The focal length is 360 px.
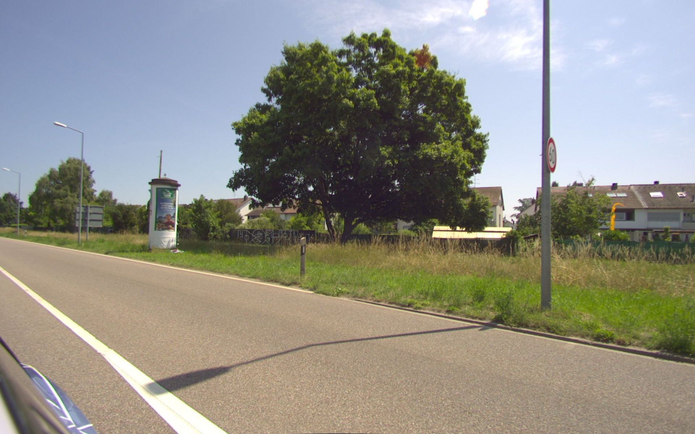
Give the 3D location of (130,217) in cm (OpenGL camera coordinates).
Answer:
(-2879, -24, -4918)

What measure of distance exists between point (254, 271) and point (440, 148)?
43.3 ft

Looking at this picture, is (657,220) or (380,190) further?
(657,220)

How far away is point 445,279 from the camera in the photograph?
1008 cm

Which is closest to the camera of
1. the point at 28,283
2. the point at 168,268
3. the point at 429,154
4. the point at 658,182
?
the point at 28,283

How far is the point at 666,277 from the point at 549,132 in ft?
15.8

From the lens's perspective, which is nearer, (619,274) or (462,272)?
(619,274)

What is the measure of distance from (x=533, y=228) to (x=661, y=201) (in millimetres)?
22664

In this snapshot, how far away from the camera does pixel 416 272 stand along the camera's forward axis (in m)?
10.9

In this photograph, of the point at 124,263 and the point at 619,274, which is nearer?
the point at 619,274

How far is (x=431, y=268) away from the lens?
11405 millimetres

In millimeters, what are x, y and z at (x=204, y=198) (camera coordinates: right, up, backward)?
(-15046, 1870, -39442)

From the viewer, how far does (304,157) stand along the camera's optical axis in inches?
799

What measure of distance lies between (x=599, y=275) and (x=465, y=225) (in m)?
18.2

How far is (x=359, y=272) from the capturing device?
11344 mm

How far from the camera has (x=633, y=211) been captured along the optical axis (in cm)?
5061

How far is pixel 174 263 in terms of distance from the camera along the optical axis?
1405 centimetres

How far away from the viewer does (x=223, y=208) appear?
6469cm

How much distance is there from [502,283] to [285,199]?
21252 mm

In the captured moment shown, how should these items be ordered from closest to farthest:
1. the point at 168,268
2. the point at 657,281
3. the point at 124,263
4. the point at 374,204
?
the point at 657,281, the point at 168,268, the point at 124,263, the point at 374,204

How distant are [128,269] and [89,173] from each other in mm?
73871

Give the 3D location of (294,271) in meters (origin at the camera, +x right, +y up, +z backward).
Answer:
(-1.41, -1.62, -10.78)

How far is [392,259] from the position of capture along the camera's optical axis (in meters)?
12.4
